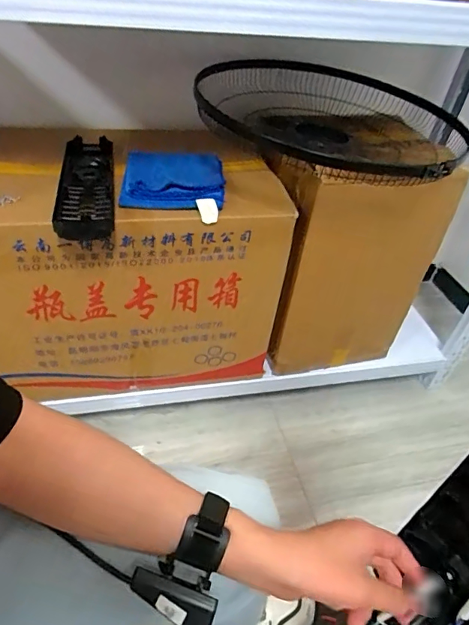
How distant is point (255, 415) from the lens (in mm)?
1196

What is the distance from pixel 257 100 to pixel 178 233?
1.298 feet

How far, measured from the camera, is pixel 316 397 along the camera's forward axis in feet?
4.19

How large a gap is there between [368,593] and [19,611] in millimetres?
273

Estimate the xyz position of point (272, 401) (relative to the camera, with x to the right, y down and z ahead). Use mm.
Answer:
(104, 240, 1254)

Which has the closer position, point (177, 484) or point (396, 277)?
point (177, 484)

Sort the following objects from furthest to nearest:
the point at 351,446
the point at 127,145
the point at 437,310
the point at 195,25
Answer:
the point at 437,310 > the point at 351,446 > the point at 127,145 > the point at 195,25

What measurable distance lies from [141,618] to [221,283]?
55.7 centimetres

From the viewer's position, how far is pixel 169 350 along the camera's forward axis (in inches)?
37.15

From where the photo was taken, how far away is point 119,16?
1.675 ft

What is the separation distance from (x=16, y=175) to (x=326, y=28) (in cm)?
56.7

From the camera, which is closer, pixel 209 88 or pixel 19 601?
pixel 19 601

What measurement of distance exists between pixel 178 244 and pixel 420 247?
504mm

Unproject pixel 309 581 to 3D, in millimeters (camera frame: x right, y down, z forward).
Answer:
(55, 199, 349)

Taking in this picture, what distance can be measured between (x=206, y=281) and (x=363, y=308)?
0.42m

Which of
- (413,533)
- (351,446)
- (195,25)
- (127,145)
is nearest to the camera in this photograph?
(413,533)

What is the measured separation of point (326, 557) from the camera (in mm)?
356

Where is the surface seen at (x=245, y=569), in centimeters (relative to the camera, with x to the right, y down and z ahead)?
(0.8, 19.5, 35.5)

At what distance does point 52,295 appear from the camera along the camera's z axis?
30.65 inches

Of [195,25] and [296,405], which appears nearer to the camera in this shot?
[195,25]

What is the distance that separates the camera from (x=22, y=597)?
368 mm

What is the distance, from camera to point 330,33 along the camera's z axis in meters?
0.58

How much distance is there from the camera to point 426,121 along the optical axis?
902 mm
